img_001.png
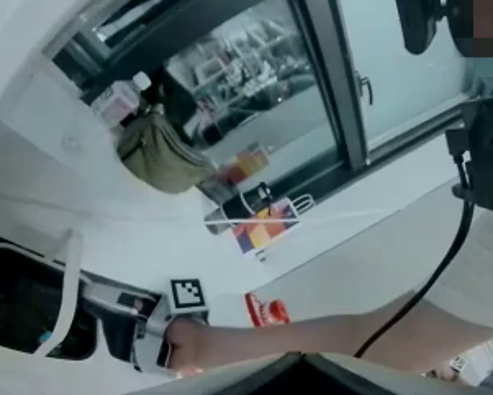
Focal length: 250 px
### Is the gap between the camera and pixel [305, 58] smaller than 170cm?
yes

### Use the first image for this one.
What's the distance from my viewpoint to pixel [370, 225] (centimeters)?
Somewhere near 96.0cm.

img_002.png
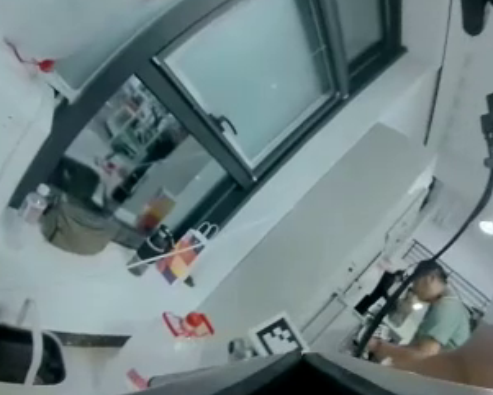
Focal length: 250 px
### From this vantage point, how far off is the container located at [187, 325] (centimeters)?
It's 79.5cm away.

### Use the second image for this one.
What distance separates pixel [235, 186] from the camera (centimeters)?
Maybe 144.6cm.

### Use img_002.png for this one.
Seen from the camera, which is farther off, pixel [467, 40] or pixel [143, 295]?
I think pixel [467, 40].

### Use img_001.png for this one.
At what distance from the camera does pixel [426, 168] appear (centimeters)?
Looks like 95.4cm.

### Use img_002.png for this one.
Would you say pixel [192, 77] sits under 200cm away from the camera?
yes

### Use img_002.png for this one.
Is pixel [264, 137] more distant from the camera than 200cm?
no

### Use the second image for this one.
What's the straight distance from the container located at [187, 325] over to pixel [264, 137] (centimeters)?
The distance is about 99.4cm.

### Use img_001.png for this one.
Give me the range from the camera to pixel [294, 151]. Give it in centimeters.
Close to 122.3cm.

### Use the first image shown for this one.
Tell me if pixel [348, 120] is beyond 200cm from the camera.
no

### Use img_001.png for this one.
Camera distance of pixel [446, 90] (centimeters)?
Looks like 92.4cm.

